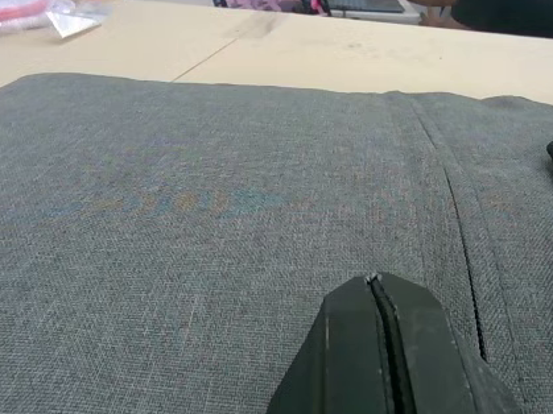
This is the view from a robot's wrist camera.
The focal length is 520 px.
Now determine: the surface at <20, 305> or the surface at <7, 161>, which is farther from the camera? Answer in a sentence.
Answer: Seen from the camera, of the surface at <20, 305> and the surface at <7, 161> the further one is the surface at <7, 161>.
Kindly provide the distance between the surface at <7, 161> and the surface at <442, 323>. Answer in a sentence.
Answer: The surface at <7, 161> and the surface at <442, 323> are 15 centimeters apart.
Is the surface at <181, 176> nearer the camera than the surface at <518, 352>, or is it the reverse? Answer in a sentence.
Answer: Out of the surface at <181, 176> and the surface at <518, 352>, closest to the camera is the surface at <518, 352>.
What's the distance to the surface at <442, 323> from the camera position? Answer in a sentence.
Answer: Along the camera's viewing axis, the surface at <442, 323> is 8 centimeters out.
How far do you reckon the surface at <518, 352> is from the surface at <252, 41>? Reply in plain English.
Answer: Straight-line distance, the surface at <518, 352> to the surface at <252, 41>: 52 centimeters.
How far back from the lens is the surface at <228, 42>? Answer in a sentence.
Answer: The estimated depth of the surface at <228, 42> from the camera is 56 centimeters.
